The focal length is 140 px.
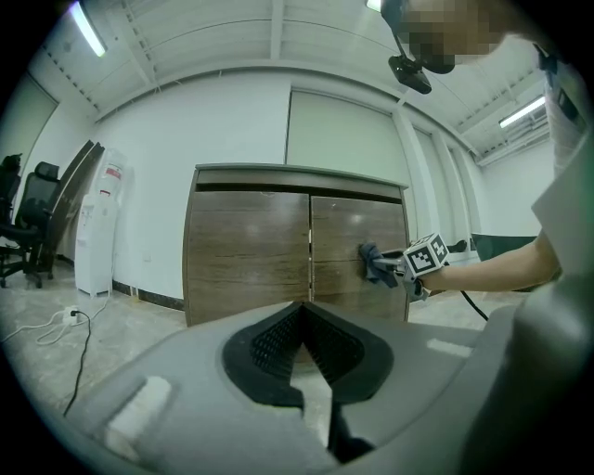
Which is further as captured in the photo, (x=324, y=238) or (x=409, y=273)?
(x=324, y=238)

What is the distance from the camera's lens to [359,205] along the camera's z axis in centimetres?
43.1

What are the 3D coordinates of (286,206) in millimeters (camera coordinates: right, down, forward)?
(-34, -86, 398)

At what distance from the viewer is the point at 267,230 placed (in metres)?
0.382

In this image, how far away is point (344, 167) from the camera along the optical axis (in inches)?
48.70

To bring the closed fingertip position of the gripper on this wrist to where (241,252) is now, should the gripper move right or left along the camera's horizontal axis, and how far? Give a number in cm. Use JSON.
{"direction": "left", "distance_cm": 16.2}

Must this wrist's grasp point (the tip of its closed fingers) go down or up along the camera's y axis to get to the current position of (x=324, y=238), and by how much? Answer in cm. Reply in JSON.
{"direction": "up", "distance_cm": 4.5}

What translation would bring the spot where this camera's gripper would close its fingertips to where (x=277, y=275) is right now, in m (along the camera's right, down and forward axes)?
(-0.063, 0.054, 0.263)

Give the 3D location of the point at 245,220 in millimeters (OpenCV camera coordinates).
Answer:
(-147, -44, 375)

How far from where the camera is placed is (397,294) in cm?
41.1

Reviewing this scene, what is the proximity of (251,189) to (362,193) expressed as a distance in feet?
1.185

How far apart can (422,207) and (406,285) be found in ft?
4.838

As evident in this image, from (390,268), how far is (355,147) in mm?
1444

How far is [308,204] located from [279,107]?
4.396 ft

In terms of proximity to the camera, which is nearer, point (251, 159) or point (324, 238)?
point (324, 238)

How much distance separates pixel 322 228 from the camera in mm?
404

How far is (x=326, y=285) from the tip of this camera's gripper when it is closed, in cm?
29.9

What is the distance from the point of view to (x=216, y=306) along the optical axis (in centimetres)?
33.5

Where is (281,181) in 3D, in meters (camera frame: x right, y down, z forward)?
(-0.049, -0.165, 0.401)

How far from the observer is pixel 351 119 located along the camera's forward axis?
4.329 ft

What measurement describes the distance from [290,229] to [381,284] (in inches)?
13.64

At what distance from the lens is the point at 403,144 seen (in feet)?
4.454

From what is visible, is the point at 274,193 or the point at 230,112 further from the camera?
the point at 230,112

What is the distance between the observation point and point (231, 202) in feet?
1.228

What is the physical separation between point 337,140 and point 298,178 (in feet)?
4.102

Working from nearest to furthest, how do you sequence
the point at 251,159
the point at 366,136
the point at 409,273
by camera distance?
the point at 409,273 < the point at 251,159 < the point at 366,136

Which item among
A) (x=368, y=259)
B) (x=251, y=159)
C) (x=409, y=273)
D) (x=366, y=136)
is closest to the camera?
(x=409, y=273)
